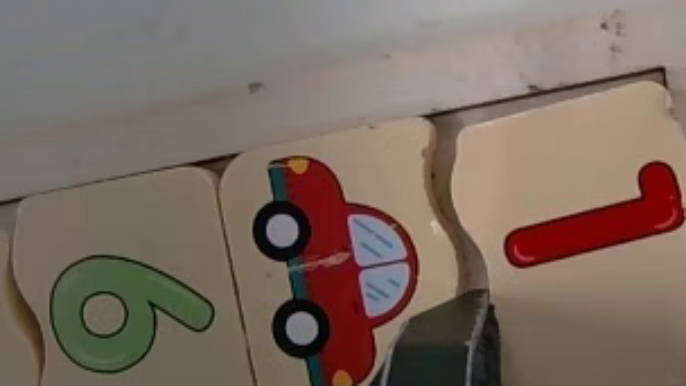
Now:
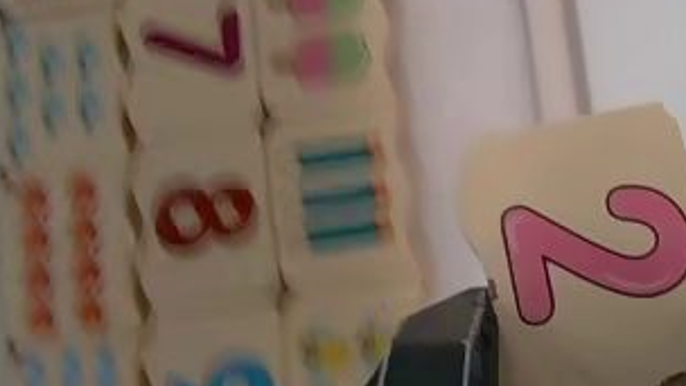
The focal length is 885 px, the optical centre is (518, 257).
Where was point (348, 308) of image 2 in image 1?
out of view
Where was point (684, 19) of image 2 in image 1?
out of view
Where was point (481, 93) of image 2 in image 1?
out of view
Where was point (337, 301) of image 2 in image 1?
out of view
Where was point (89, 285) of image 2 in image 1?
out of view
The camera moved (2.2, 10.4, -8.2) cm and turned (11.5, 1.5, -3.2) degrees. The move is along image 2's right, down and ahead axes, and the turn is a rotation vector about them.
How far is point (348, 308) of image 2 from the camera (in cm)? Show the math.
In image 1: out of view, so can't triangulate
Depth ≈ 17.4 cm
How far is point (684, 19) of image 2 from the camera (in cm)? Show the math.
In image 1: out of view, so can't triangulate
Depth ≈ 18.2 cm
